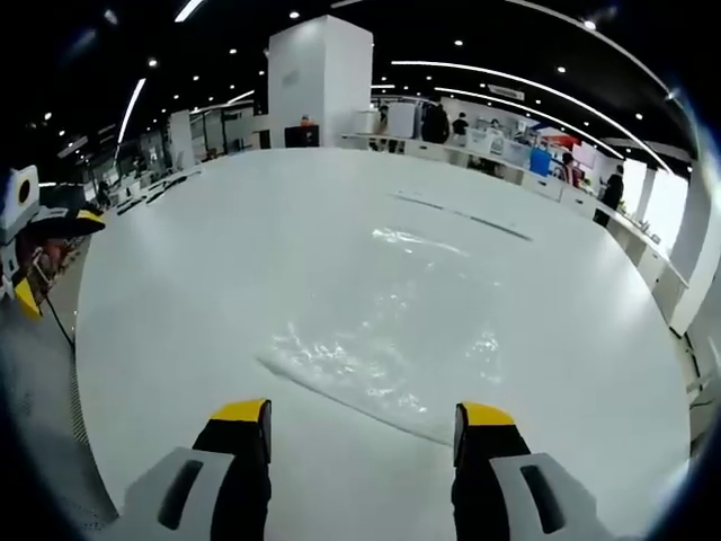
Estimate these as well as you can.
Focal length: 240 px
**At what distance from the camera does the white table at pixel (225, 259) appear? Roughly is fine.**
Approx. 25cm.

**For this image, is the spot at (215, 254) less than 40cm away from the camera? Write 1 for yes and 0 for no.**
1

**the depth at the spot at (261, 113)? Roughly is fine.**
Approx. 229cm.

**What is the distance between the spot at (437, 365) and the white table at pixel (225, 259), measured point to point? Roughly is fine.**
Approx. 26cm.

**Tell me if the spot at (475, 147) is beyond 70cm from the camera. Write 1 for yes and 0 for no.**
1

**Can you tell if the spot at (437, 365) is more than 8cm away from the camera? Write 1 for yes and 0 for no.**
1

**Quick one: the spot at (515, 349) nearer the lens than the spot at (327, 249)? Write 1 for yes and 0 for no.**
1

